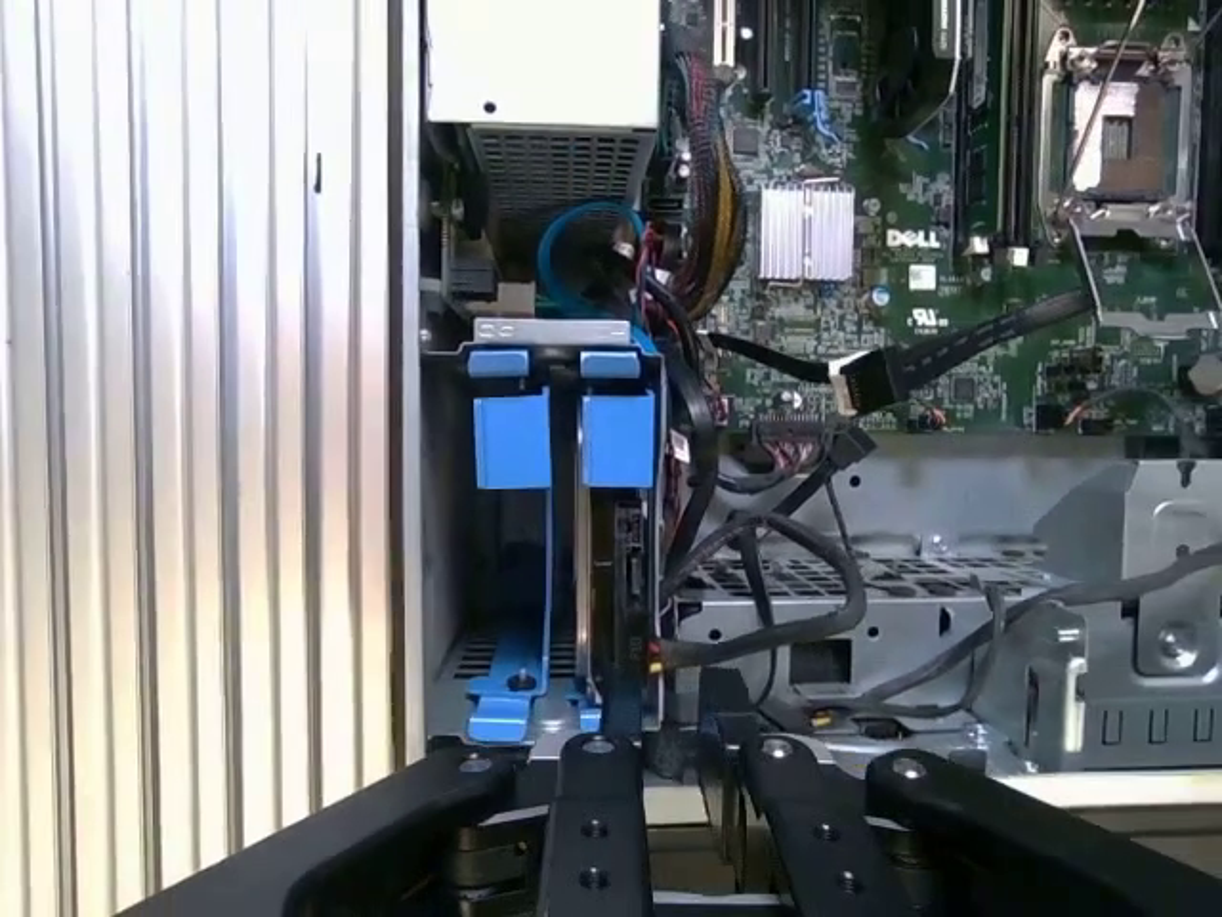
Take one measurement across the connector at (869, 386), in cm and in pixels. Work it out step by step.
Real size ≈ 1.5 cm
Edge pixels: (861, 352), (876, 411)
Apparent size = √((876 - 861)² + (411 - 352)²) = 61 px
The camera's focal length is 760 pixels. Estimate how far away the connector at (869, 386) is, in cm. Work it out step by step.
Distance = focal length · real size / apparent size = 760 · 1.5 / 61 = 18.7 cm
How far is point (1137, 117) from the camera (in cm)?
35.8
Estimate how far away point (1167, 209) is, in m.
0.36
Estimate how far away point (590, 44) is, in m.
0.20
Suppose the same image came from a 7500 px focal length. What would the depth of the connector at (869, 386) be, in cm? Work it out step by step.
Distance = focal length · real size / apparent size = 7500 · 1.5 / 61 = 184.4 cm
